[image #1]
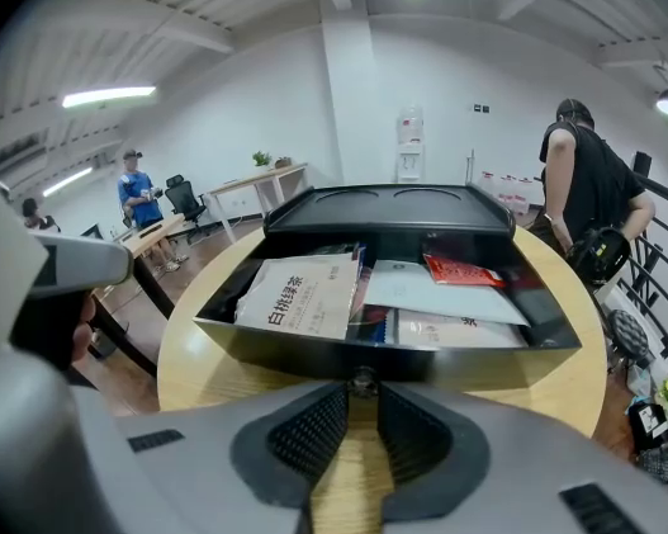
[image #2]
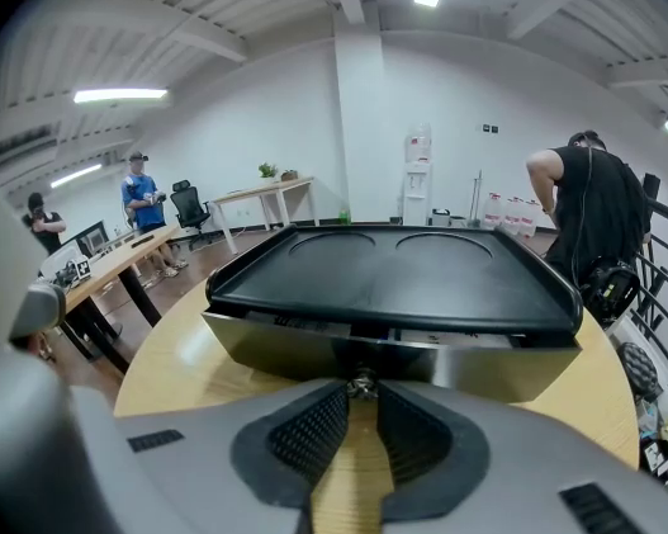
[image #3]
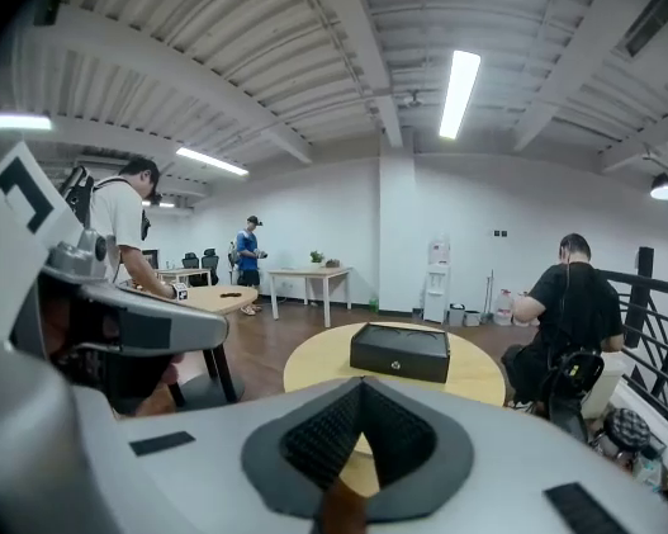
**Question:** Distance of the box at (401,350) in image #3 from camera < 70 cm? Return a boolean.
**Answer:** true

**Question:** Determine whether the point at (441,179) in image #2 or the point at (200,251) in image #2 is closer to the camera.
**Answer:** the point at (441,179) in image #2

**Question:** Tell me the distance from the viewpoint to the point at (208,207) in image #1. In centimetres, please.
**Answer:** approx. 324 cm

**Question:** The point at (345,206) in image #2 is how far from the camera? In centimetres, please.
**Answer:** approx. 274 cm

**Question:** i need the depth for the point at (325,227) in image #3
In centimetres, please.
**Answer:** approx. 343 cm

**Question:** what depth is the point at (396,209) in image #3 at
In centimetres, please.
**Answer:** approx. 270 cm

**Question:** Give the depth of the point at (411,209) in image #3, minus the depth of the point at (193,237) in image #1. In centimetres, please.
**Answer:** -60 cm

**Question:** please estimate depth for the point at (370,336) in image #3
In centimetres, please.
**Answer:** approx. 46 cm

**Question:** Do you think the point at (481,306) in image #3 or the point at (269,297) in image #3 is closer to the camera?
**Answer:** the point at (481,306) in image #3

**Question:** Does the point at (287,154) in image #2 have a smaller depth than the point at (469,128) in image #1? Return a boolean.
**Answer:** false

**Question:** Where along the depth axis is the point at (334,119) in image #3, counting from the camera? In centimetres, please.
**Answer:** approx. 252 cm

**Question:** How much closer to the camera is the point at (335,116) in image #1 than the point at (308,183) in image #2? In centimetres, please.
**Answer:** 67 cm

